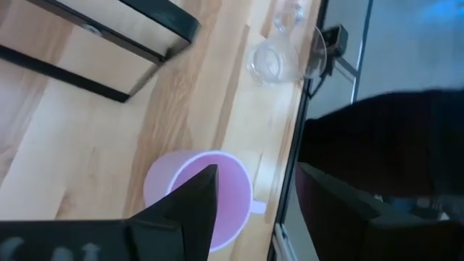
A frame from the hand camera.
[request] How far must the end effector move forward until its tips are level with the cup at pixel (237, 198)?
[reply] 10.8 centimeters.
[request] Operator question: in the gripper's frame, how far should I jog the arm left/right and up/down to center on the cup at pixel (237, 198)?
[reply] Left 0.7 centimeters, then down 9.0 centimeters.
